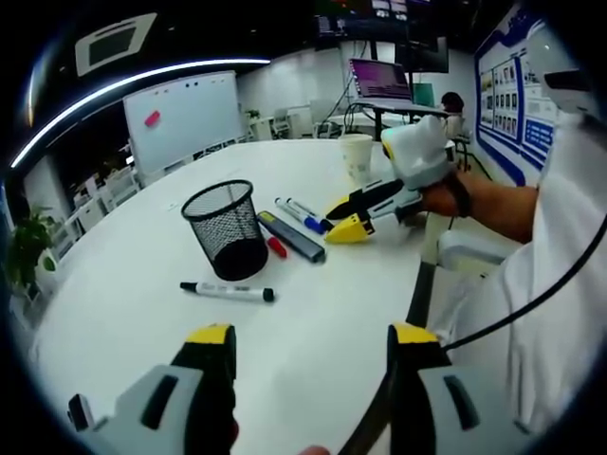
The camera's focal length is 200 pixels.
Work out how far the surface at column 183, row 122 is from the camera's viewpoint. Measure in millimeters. 991 millimeters.
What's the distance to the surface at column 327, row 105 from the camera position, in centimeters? 251.8 centimeters.
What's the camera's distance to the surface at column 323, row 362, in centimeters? 14.4 centimeters.
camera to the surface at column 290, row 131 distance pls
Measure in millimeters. 4505 millimeters.
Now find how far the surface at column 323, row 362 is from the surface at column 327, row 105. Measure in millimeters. 3077 millimeters.
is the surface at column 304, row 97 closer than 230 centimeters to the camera No.
